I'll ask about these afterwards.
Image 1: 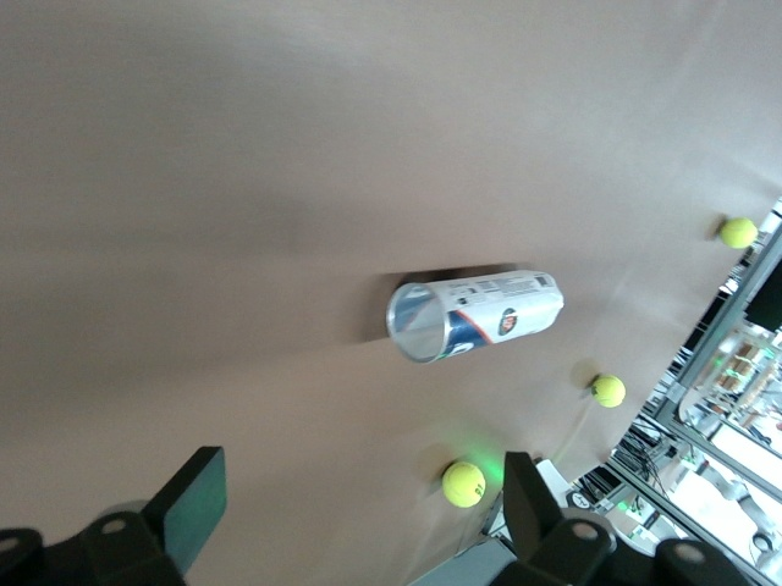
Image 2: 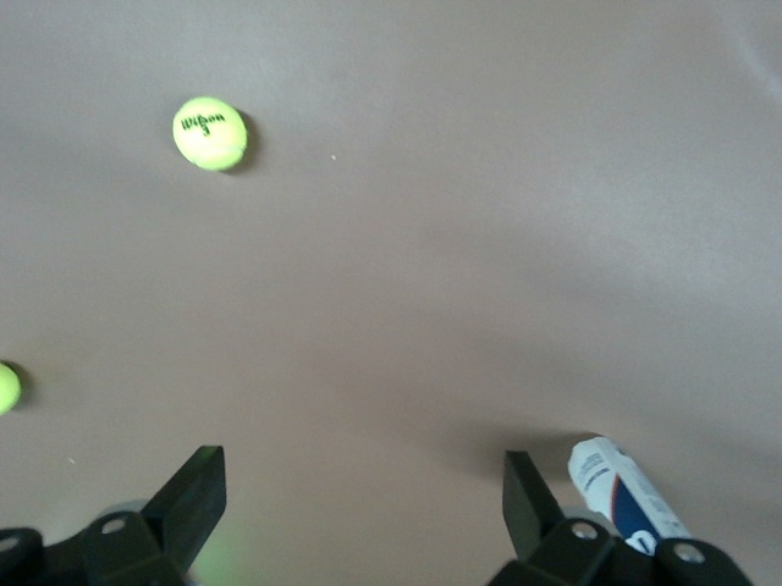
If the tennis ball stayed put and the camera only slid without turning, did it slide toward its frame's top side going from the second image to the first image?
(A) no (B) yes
B
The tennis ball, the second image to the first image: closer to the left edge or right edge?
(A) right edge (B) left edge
A
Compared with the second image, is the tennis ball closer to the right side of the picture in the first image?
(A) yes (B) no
A
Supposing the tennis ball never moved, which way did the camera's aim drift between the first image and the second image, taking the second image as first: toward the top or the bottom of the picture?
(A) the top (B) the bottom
A
